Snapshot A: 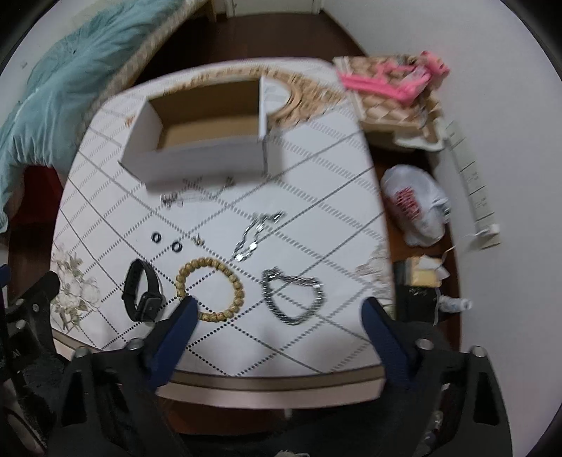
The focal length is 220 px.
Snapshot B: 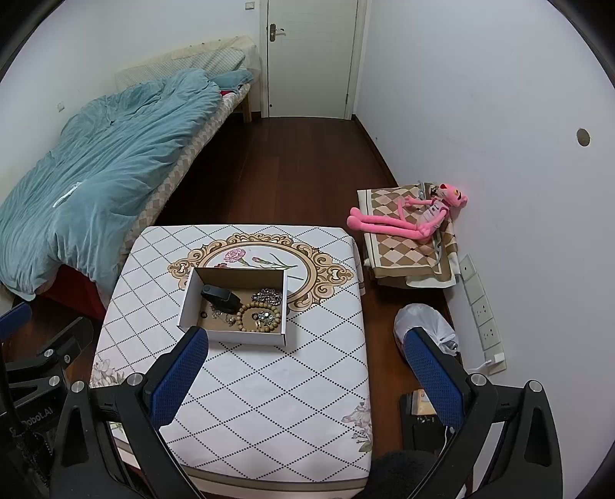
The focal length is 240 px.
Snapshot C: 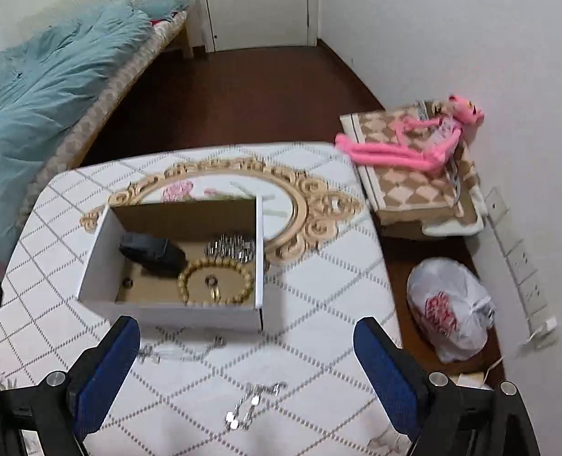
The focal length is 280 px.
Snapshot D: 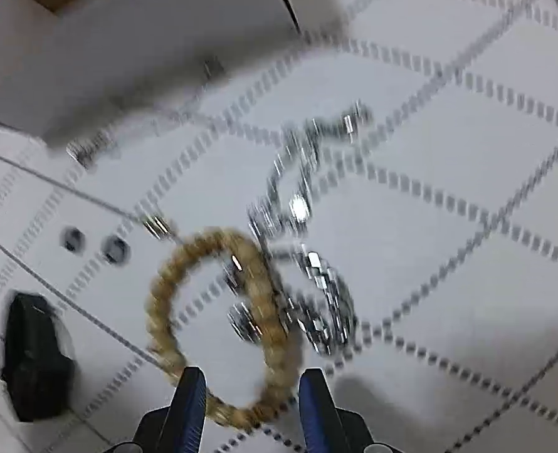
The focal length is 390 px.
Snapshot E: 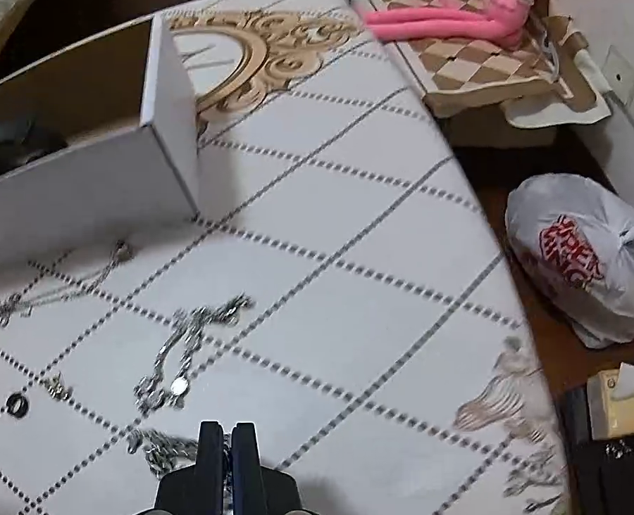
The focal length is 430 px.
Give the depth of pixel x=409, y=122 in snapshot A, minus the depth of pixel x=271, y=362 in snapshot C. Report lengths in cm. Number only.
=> 31.0
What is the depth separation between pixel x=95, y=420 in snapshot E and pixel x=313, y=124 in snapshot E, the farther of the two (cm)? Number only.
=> 8.6
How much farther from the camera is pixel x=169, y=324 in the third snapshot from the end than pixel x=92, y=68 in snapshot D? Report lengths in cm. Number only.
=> 8.5
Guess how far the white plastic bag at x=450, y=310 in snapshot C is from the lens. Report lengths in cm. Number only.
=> 54.7
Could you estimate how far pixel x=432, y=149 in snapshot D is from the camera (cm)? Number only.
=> 14.5
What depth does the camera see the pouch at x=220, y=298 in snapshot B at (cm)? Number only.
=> 39.7
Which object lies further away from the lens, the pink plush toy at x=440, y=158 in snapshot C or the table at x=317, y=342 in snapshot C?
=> pink plush toy
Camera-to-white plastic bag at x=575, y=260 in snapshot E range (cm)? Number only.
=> 50.3
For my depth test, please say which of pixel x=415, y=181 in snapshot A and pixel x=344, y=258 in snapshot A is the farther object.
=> pixel x=415, y=181 in snapshot A
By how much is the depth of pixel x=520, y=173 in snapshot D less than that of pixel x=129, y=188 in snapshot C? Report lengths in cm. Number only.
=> 26.2
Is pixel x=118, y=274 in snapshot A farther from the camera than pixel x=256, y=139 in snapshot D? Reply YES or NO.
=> YES
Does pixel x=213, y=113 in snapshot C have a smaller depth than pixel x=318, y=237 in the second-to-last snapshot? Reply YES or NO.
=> NO
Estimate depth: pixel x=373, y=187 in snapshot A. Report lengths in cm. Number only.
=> 26.5
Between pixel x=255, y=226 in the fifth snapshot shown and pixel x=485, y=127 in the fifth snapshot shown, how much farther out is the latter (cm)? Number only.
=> 44.1
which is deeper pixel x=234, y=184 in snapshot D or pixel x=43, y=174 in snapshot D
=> pixel x=43, y=174 in snapshot D
